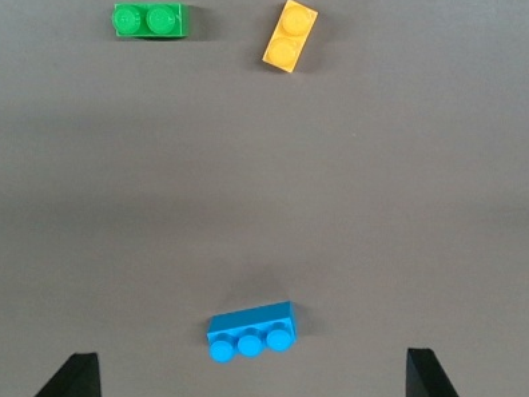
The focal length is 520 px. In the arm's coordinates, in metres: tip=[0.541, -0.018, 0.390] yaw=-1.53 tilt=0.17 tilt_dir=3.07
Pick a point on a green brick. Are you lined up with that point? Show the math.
Green brick: at (134, 19)
Spot straight below the gripper: (285, 127)
Gap right in the image ≈ -0.134 m
Gap up in the image ≈ 0.114 m
Image right, in the arm's axes = (cos(yaw), sin(yaw)) = (cos(-1.53), sin(-1.53)) = (0.041, -0.999)
Image up, in the arm's axes = (-sin(yaw), cos(yaw)) = (0.999, 0.041)
Move = gap right × image right + gap up × image up = -0.134 × (0.041, -0.999) + 0.114 × (0.999, 0.041) = (0.108, 0.139) m
New position = tip + move = (0.541, -0.018) + (0.108, 0.139) = (0.649, 0.121) m
Length of the move = √(0.108² + 0.139²) = 0.176 m
Lined up (within 0.02 m)? 0.176 ≥ 0.02, so no
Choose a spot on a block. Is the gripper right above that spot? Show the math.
Block: at (250, 332)
Spot straight below the gripper: (285, 127)
Gap right in the image ≈ -0.043 m
Gap up in the image ≈ -0.216 m
Image right, in the arm's axes = (cos(yaw), sin(yaw)) = (cos(-1.53), sin(-1.53)) = (0.041, -0.999)
Image up, in the arm's axes = (-sin(yaw), cos(yaw)) = (0.999, 0.041)
Move = gap right × image right + gap up × image up = -0.043 × (0.041, -0.999) + (-0.216) × (0.999, 0.041) = (-0.218, 0.034) m
New position = tip + move = (0.541, -0.018) + (-0.218, 0.034) = (0.323, 0.016) m
Length of the move = √((-0.218)² + 0.034²) = 0.221 m
Lined up (within 0.02 m)? 0.221 ≥ 0.02, so no
